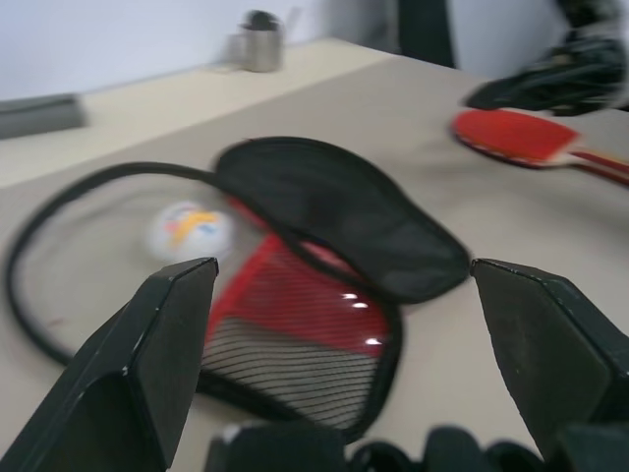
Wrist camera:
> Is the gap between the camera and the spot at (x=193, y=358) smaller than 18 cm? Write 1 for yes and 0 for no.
1
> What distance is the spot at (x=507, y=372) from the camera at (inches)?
Close to 3.3 in.
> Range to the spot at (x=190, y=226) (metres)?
It's 0.267 m away.
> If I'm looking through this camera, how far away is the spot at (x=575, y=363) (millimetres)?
Close to 63 mm.
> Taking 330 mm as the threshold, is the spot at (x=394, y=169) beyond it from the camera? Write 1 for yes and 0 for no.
1
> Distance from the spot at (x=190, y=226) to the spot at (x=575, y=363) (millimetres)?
roughly 242 mm
